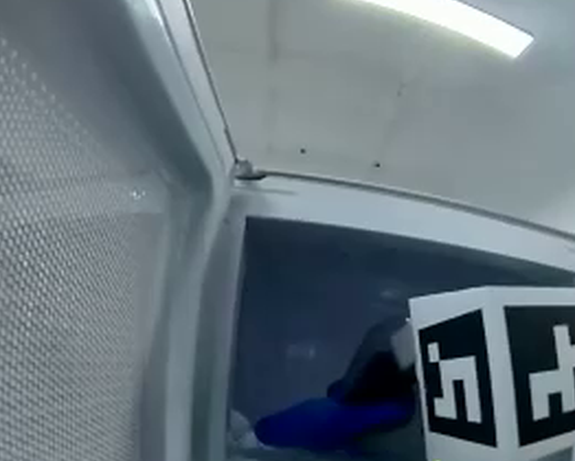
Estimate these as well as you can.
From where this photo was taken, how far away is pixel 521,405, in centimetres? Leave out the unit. 8.2
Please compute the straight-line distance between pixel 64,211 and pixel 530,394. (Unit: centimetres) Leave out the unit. 15.5
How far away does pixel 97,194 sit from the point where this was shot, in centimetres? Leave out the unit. 10.5
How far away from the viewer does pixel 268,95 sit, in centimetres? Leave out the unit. 400.1
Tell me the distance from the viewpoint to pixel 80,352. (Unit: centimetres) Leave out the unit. 9.3
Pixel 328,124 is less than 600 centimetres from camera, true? yep
